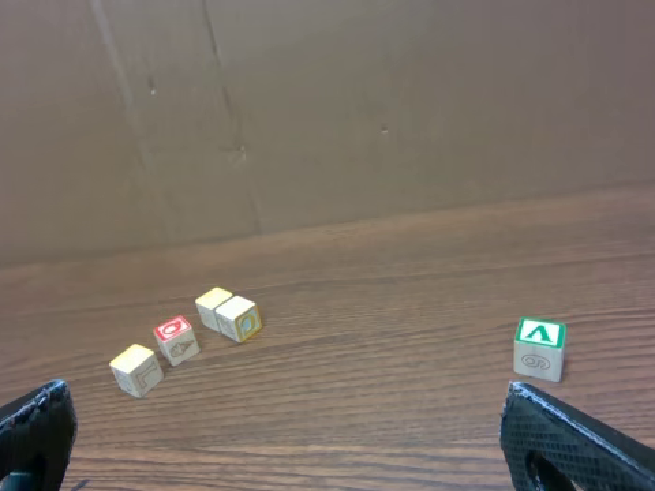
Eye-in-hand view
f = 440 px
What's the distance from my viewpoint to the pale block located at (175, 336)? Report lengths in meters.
0.410 meters
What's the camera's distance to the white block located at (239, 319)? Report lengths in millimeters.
420 millimeters
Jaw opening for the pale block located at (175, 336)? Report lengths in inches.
1.3 inches
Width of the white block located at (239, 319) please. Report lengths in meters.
0.044 meters
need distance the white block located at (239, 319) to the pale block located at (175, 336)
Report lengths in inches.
2.4 inches
